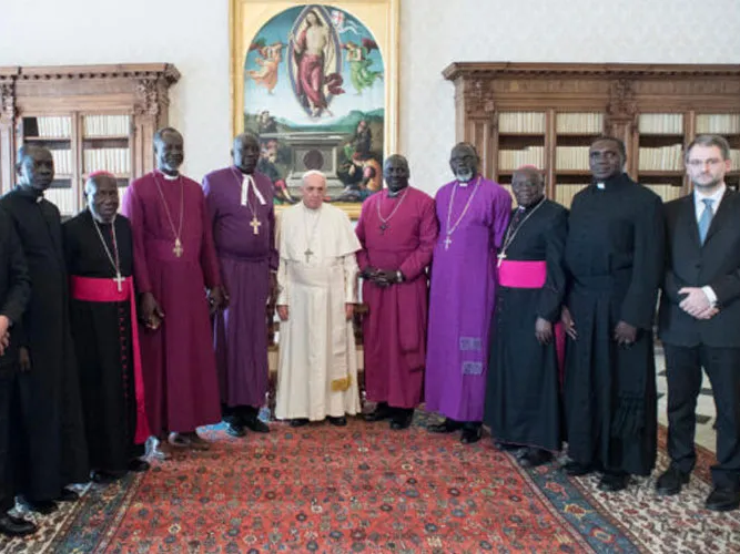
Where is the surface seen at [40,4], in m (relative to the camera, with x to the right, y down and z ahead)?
(-3.95, -3.27, 7.43)

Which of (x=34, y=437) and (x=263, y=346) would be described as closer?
(x=34, y=437)

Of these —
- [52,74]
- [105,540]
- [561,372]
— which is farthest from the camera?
[52,74]

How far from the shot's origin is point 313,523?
2.94 m

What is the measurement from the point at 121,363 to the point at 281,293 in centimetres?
132

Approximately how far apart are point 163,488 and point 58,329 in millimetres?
1022

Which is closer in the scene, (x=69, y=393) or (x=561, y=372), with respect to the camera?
(x=69, y=393)

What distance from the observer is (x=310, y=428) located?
4359 millimetres

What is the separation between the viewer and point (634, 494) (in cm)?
333

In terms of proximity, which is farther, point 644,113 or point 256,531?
point 644,113

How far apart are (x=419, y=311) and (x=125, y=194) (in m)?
2.08

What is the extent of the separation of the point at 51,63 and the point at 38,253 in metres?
5.59

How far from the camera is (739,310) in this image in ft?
10.3

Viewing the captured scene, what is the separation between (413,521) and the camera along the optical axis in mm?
2974

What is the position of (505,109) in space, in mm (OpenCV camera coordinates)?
(1568, -1952, 7371)

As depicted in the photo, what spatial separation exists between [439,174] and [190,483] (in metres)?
5.33

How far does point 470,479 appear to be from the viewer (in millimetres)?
3500

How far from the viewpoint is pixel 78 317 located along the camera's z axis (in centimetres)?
328

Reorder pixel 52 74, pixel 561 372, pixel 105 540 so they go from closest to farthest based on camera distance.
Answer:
1. pixel 105 540
2. pixel 561 372
3. pixel 52 74

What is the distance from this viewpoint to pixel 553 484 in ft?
11.3

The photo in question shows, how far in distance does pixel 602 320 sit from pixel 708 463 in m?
1.25

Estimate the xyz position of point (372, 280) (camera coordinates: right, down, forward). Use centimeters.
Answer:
(1, 3, 444)

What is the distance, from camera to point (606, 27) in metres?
7.77
